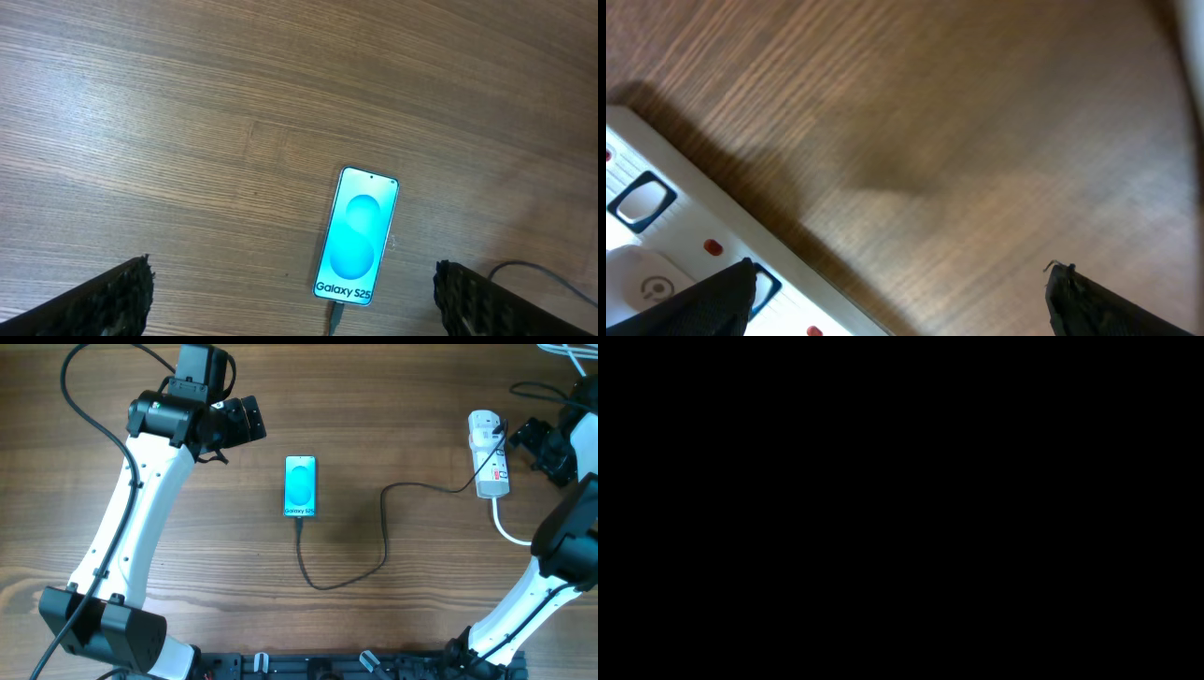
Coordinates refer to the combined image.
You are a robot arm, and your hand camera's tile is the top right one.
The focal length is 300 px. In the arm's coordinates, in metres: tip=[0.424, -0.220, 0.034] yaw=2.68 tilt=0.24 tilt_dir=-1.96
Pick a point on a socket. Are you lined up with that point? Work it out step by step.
Socket: pixel (643, 201)
Where the gripper would land: (903, 227)
Offset right in the image: about -0.099 m
Offset up in the image: about 0.017 m
Image right, in the arm's axes = (cos(yaw), sin(yaw)) = (cos(2.68), sin(2.68)) = (-0.895, 0.445)
Image up, in the arm's axes = (-sin(yaw), cos(yaw)) = (-0.445, -0.895)
Move = offset right * image right + offset up * image up = -0.099 * (-0.895, 0.445) + 0.017 * (-0.445, -0.895) = (0.081, -0.059) m
Goal = tip + move = (0.424, -0.220) + (0.081, -0.059) = (0.505, -0.279) m
Distance to move = sqrt(0.081^2 + (-0.059)^2) = 0.100 m
Lined up (within 0.02 m)? 0.100 >= 0.02, so no
